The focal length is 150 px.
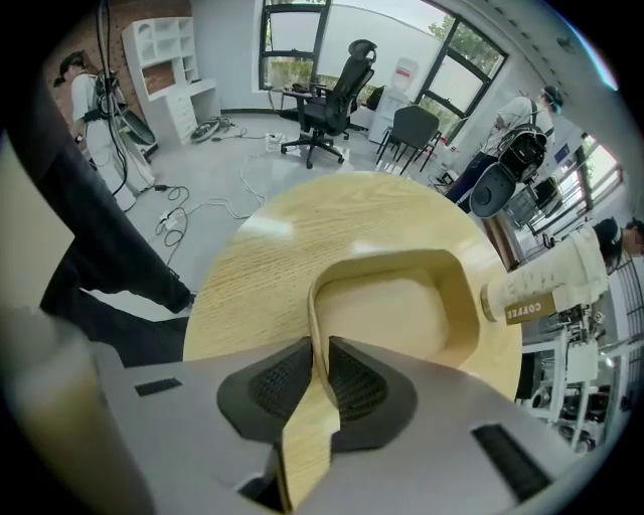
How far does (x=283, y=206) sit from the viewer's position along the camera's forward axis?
0.166m

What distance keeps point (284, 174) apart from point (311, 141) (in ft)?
1.616

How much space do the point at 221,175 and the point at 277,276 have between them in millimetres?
1509

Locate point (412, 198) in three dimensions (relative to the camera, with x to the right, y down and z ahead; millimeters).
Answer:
(156, -107, 225)

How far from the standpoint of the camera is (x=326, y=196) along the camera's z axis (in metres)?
0.186

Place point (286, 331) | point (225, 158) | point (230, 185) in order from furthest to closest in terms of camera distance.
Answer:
1. point (225, 158)
2. point (230, 185)
3. point (286, 331)

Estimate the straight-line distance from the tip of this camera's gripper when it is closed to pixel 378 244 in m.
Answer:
0.121

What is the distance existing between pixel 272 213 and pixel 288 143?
64.72 inches

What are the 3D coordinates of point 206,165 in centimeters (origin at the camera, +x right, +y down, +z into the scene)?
(-113.2, -95.3, 114.5)

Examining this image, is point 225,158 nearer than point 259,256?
No

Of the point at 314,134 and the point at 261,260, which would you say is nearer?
the point at 261,260

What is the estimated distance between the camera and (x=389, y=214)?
0.641 feet

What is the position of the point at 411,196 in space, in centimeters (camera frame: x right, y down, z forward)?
(15.6, -11.1, 22.7)

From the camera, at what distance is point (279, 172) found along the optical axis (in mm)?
1222

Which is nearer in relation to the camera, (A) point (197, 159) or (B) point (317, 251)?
(B) point (317, 251)

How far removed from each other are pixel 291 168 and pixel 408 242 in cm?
143.4

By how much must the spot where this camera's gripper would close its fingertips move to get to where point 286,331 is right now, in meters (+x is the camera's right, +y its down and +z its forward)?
(-0.021, 0.005, 0.010)

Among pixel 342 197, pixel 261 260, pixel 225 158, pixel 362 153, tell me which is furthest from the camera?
pixel 362 153

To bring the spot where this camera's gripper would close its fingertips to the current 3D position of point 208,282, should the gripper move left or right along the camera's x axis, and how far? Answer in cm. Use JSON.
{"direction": "left", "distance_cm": 9.4}

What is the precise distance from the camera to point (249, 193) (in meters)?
1.063

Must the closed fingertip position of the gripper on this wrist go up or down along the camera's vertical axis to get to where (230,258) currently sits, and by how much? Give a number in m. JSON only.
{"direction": "up", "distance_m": 0.056}

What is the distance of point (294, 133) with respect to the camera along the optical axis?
1622 mm

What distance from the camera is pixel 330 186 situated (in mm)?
196

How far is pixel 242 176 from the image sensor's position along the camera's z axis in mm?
1135

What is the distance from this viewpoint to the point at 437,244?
191 millimetres

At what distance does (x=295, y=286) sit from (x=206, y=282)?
82mm

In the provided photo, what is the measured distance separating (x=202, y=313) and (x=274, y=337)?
66 mm
